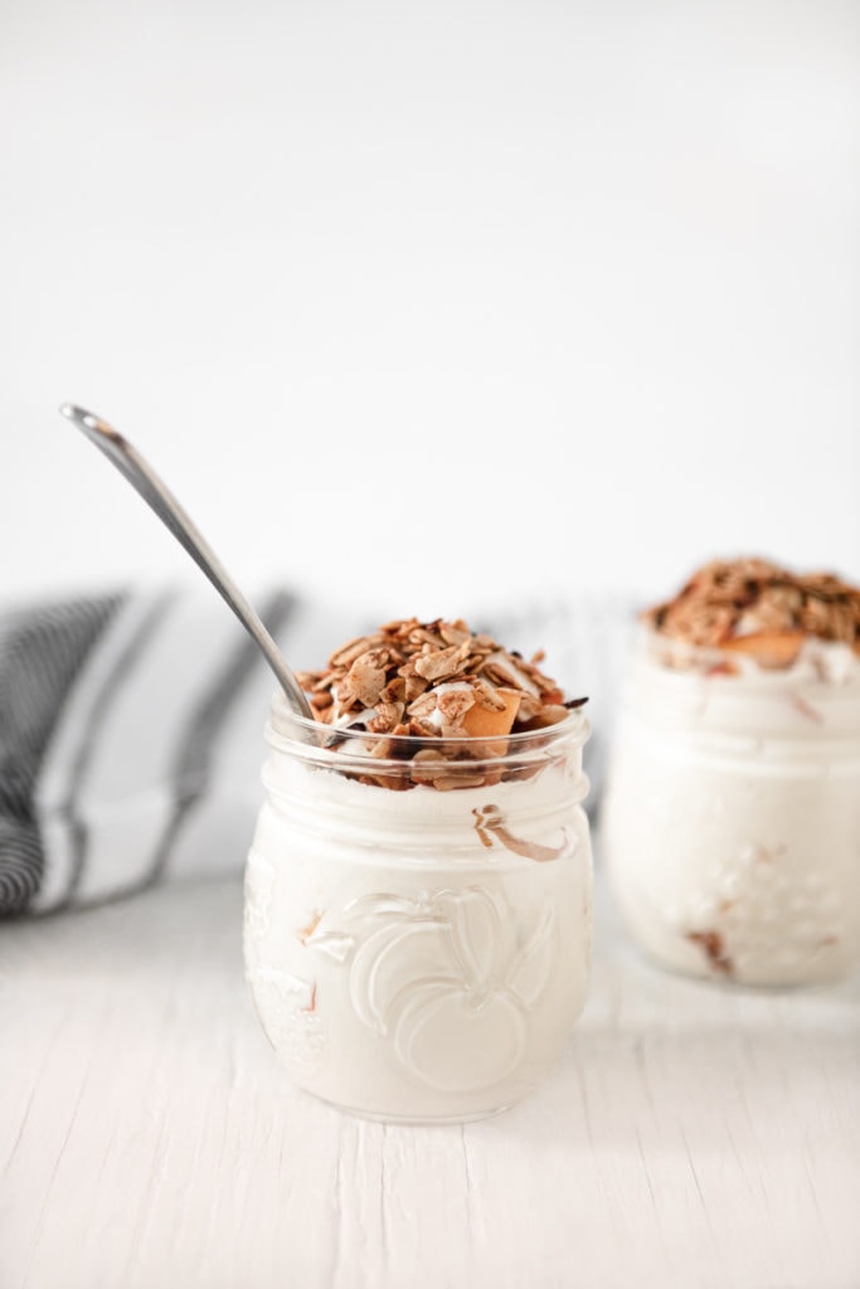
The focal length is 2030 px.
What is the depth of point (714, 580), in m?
0.575
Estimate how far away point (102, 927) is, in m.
0.610
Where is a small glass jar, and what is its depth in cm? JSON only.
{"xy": [419, 913], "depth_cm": 47.0}
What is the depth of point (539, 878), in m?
0.480
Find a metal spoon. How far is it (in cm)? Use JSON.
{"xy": [189, 540], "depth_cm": 45.2}
